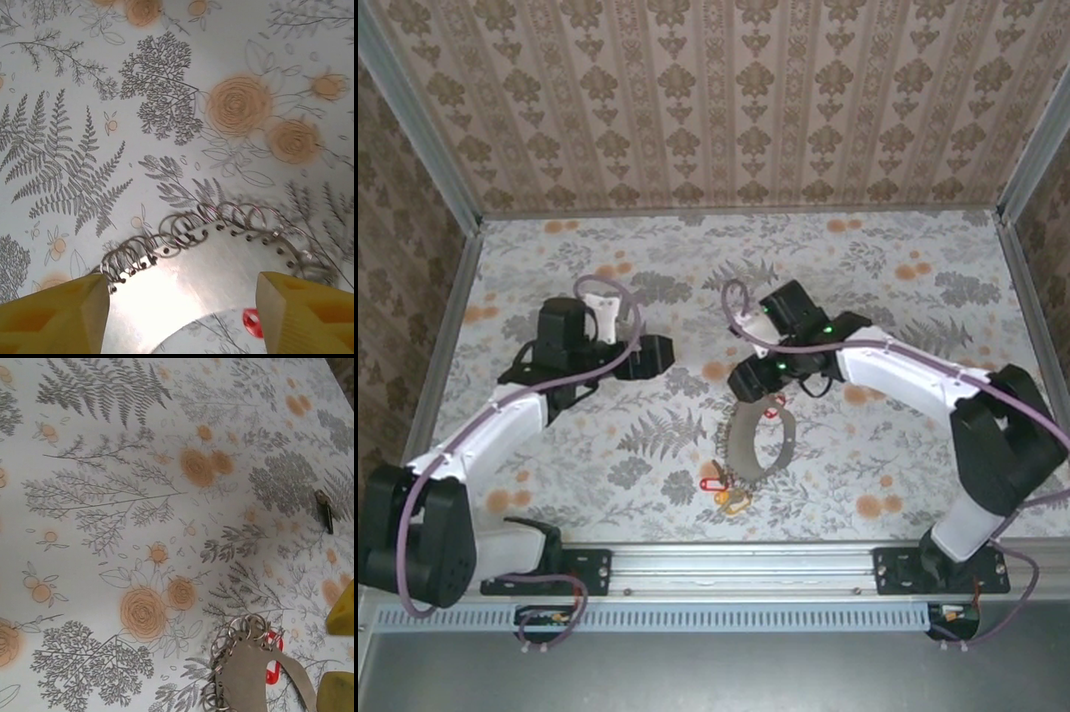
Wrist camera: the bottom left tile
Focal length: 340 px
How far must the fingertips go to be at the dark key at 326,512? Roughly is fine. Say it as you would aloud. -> Forty-four centimetres
